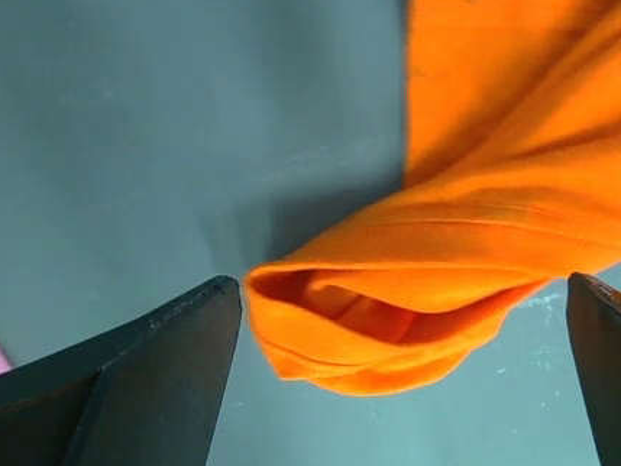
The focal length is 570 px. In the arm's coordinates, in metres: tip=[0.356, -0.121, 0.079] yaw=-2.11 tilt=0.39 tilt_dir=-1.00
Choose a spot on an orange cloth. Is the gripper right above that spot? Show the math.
Orange cloth: pixel (607, 115)
Spot straight below the gripper: (374, 197)
Gap right in the picture: about 0.073 m
Gap up in the picture: about 0.030 m
Picture right, in the arm's axes = (cos(yaw), sin(yaw)) = (cos(-2.11), sin(-2.11)) = (-0.513, -0.858)
Picture up, in the arm's axes = (-sin(yaw), cos(yaw)) = (0.858, -0.513)
Move = gap right * picture right + gap up * picture up = 0.073 * (-0.513, -0.858) + 0.030 * (0.858, -0.513) = (-0.012, -0.078) m
Goal = tip + move = (0.356, -0.121) + (-0.012, -0.078) = (0.344, -0.199) m
Distance to move = sqrt((-0.012)^2 + (-0.078)^2) = 0.079 m
Lined up (within 0.02 m)? 0.079 >= 0.02, so no
